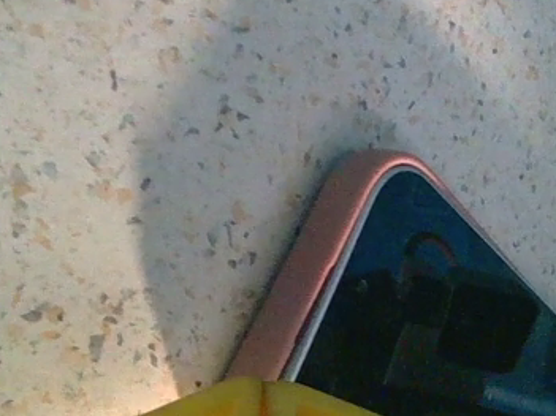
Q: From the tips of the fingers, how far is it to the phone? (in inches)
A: Approximately 1.8 in
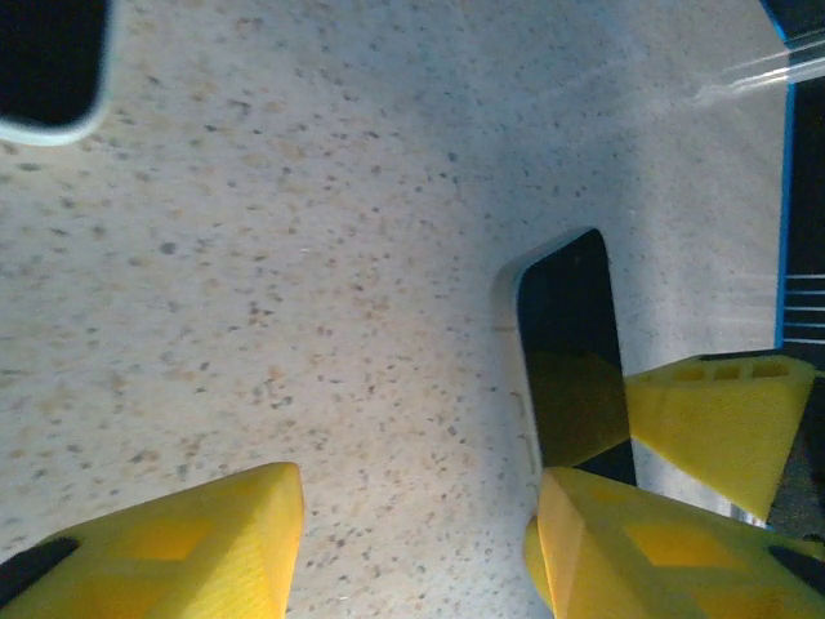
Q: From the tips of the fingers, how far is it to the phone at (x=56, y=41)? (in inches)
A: Approximately 4.5 in
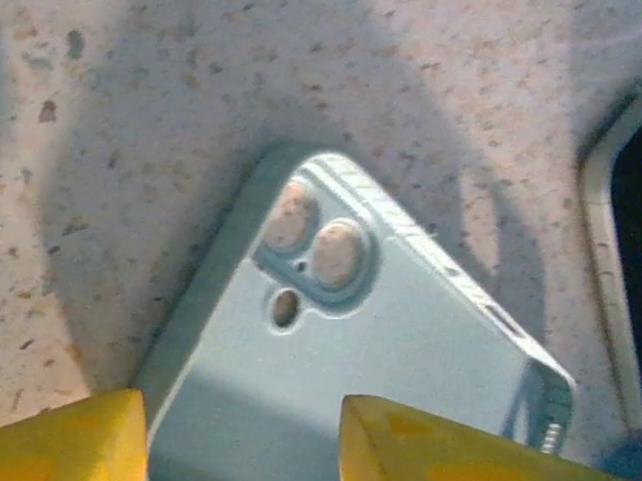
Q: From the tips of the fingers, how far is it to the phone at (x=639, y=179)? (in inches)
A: Approximately 7.1 in
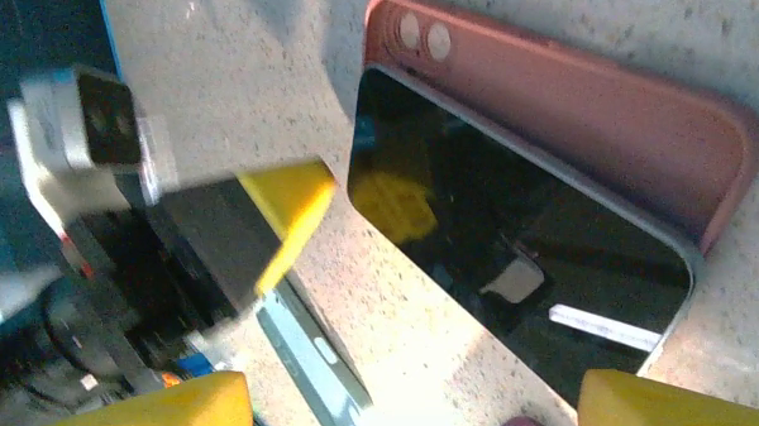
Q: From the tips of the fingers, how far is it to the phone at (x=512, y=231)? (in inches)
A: Approximately 3.4 in
